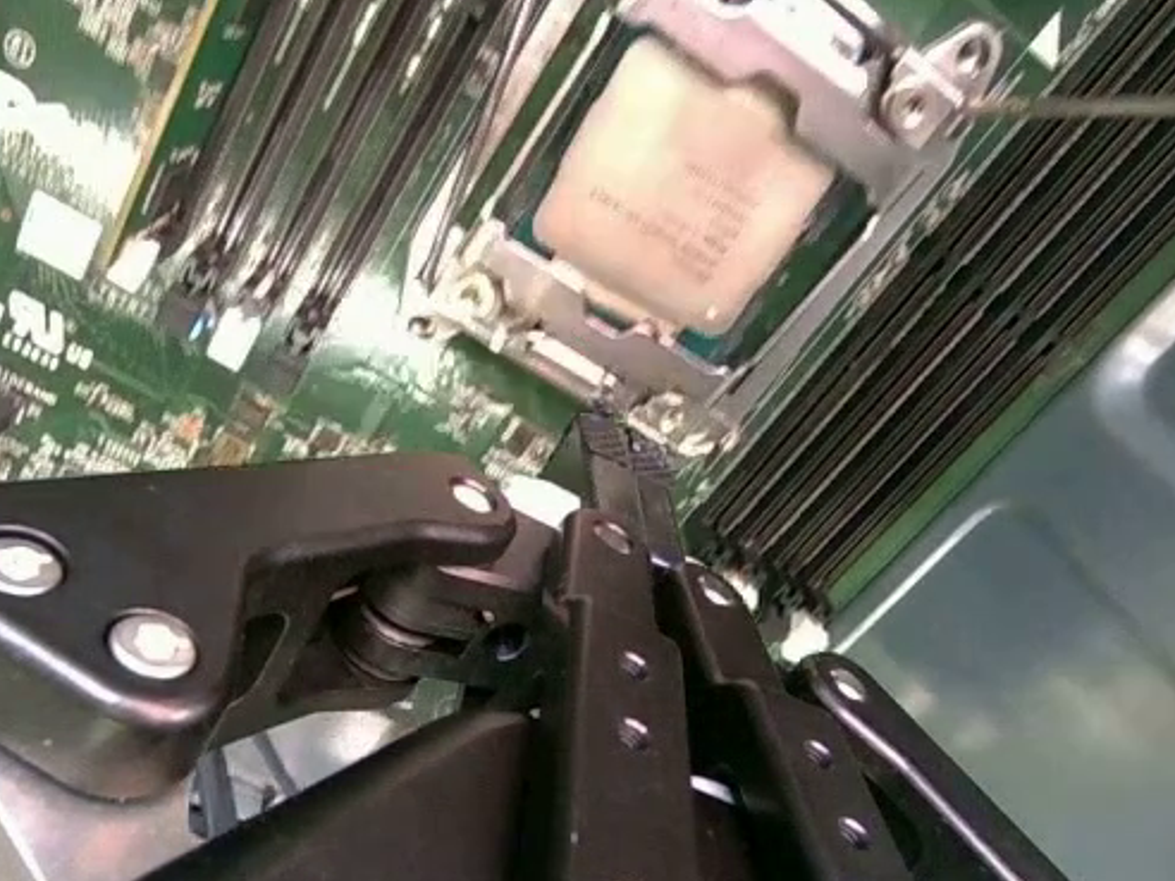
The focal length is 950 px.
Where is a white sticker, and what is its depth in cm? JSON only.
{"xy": [58, 235], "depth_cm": 17.7}
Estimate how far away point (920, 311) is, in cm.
18.5
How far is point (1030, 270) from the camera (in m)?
0.18
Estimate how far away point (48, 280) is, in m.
0.18
